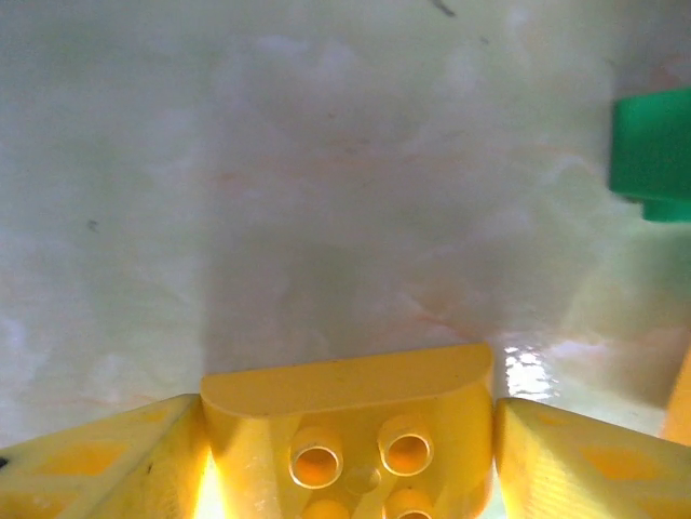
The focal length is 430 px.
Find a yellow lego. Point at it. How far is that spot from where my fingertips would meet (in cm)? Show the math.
Where the fingertips would meet: pixel (350, 392), depth ≈ 9.5 cm
Yellow lego: pixel (382, 435), depth ≈ 7.8 cm
Ahead = object depth − fingertip depth = 7.8 − 9.5 = -1.7 cm
Right of the fingertips ≈ 0.6 cm
Down from the fingertips ≈ 0.2 cm
Distance = √(ahead² + right² + down²) = √((-1.7)² + 0.6² + 0.2²) = 1.8 cm
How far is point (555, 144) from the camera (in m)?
0.087
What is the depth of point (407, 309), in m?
0.093
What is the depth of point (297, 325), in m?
0.091
